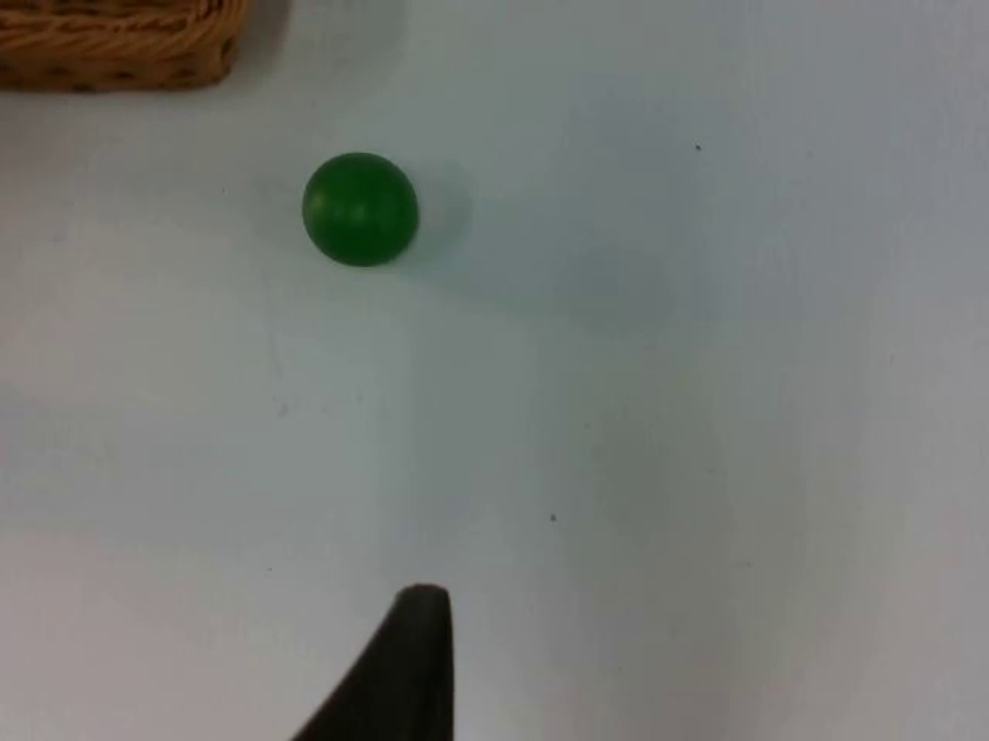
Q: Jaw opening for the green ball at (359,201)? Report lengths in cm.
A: Roughly 4.4 cm.
